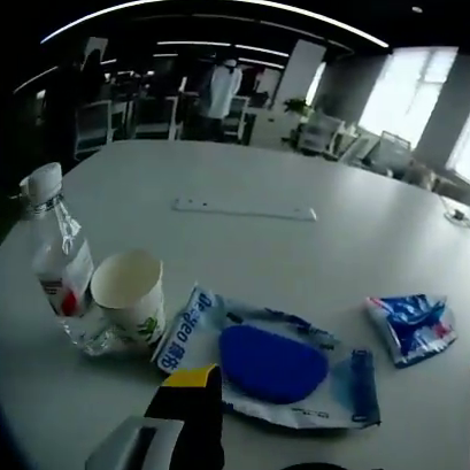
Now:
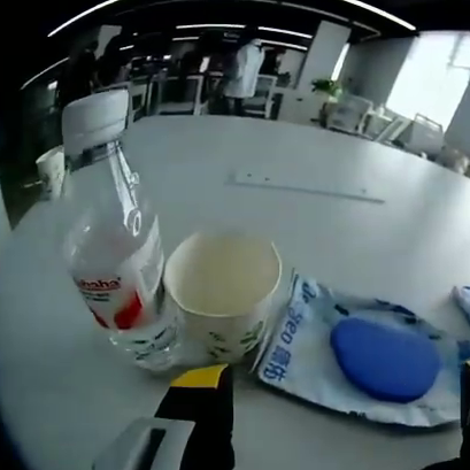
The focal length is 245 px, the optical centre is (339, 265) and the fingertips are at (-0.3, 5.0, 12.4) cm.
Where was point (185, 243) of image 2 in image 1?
[106, 260]
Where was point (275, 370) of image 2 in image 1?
[170, 361]
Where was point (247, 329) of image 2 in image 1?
[138, 322]
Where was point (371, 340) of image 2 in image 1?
[255, 346]
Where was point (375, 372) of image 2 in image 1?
[252, 373]
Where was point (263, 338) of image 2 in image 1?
[163, 335]
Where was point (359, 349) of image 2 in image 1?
[241, 352]
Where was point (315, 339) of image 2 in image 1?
[206, 340]
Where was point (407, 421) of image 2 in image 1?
[273, 419]
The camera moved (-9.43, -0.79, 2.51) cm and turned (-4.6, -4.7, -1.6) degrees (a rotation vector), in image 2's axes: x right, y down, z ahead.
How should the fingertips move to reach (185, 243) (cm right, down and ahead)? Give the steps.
Same point in image 1: (106, 260)
Lens distortion: too large to triangulate
Depth ≈ 13.1 cm
Right of the camera ≈ -9.7 cm
Down from the camera ≈ -1.4 cm
From the fingertips = (right, down, depth) − fingertips = (-9.7, -1.4, 13.1) − (-0.3, 5.0, 12.4) = (-9.4, -6.4, 0.7) cm
Between the fingers? no
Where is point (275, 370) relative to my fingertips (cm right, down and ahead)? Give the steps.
Same point in image 1: (170, 361)
Lens distortion: too large to triangulate
Depth ≈ 16.2 cm
Right of the camera ≈ -4.7 cm
Down from the camera ≈ 7.6 cm
From the fingertips = (right, down, depth) − fingertips = (-4.7, 7.6, 16.2) − (-0.3, 5.0, 12.4) = (-4.4, 2.6, 3.8) cm
Between the fingers? no
